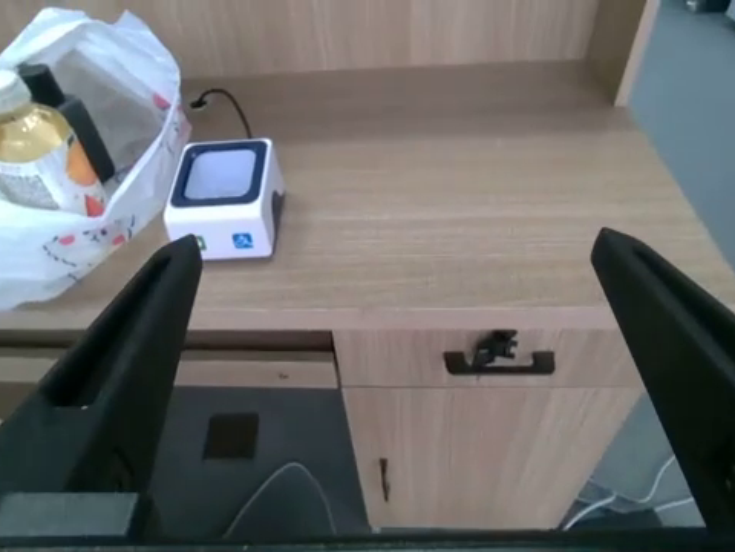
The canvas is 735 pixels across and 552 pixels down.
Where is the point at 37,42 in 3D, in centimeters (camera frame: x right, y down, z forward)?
(-34.4, -24.3, 50.6)

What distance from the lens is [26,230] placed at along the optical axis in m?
0.404

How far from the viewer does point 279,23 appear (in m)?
0.687

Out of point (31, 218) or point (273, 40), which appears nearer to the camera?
point (31, 218)

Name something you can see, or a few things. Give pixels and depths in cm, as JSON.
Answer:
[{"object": "scanner", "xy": [227, 195], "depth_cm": 45.4}]

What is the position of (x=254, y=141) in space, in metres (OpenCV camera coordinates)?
(-0.112, -0.133, 0.493)

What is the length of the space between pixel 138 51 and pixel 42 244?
0.803ft

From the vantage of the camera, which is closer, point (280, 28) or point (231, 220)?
point (231, 220)

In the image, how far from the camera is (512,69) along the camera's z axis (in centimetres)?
69.7

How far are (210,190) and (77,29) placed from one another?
0.801ft

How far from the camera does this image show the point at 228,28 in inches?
27.32

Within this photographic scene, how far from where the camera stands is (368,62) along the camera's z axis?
28.31 inches

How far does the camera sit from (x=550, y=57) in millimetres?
701

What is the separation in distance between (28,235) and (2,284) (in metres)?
0.058

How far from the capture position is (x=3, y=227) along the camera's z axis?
39.9 centimetres

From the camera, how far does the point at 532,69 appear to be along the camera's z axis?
693 millimetres

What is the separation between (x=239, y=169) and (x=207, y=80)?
349 millimetres
